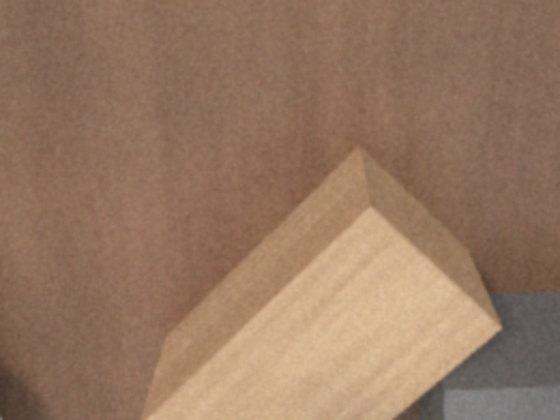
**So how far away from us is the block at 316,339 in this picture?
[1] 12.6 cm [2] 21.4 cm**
2

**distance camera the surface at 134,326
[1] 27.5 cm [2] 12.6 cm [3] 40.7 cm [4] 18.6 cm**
1

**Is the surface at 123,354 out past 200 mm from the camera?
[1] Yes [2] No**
1

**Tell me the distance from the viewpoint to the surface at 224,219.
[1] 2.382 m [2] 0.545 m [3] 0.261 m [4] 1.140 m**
3

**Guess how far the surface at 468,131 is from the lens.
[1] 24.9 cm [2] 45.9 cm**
1

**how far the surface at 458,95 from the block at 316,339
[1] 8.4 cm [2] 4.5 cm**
1

